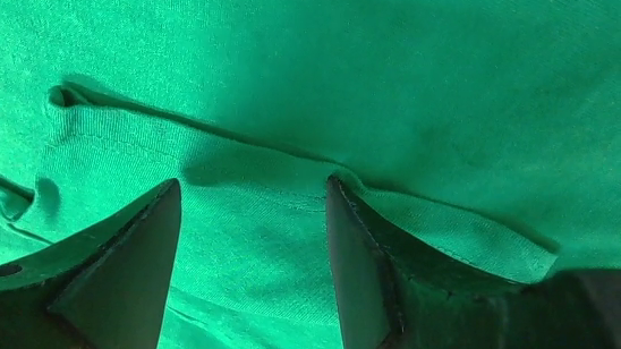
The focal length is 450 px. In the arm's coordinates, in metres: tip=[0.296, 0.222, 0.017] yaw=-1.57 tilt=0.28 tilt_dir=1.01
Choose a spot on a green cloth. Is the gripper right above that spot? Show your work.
Green cloth: pixel (249, 34)
Where the gripper would land: (251, 190)
Error right in the picture ≈ 0.000 m
Error up in the picture ≈ 0.056 m
Picture right, in the arm's axes = (cos(yaw), sin(yaw)) = (cos(-1.57), sin(-1.57)) = (0.001, -1.000)
Picture up, in the arm's axes = (-sin(yaw), cos(yaw)) = (1.000, 0.001)
Move = error right * picture right + error up * picture up = 0.000 * (0.001, -1.000) + 0.056 * (1.000, 0.001) = (0.056, 0.000) m
New position = tip + move = (0.296, 0.222) + (0.056, 0.000) = (0.352, 0.222) m
Distance to move = sqrt(0.056^2 + 0.000^2) = 0.056 m
Lined up (within 0.02 m)? 0.056 >= 0.02, so no
